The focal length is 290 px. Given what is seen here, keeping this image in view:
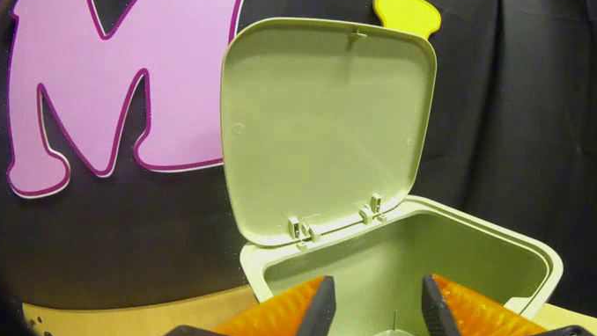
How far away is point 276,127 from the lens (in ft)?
0.632

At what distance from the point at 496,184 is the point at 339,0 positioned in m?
0.637

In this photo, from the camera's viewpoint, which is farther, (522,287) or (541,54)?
(541,54)

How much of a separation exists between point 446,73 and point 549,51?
32.3cm

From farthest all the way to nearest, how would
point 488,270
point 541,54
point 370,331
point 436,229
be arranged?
point 541,54
point 370,331
point 436,229
point 488,270

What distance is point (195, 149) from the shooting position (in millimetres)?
326

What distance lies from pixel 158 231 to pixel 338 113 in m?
0.301

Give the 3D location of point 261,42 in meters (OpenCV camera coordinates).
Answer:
(-0.028, -0.086, 0.159)

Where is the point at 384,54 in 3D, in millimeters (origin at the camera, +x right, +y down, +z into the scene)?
(63, -101, 197)

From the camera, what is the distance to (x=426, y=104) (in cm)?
23.7

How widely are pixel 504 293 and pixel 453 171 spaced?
48.8cm

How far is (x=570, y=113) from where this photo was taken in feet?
1.382

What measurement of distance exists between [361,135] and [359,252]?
139 millimetres

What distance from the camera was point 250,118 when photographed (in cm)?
18.1

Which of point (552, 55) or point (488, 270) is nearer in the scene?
point (488, 270)

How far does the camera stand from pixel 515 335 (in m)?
0.057

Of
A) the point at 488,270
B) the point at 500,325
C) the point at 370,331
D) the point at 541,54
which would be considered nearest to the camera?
the point at 500,325

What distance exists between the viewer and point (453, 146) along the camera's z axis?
0.578 meters

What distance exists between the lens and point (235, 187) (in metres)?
0.199

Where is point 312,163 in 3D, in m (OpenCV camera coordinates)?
(0.010, -0.004, 0.218)

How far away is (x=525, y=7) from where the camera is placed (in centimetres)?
43.1

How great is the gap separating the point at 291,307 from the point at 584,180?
72.9 cm
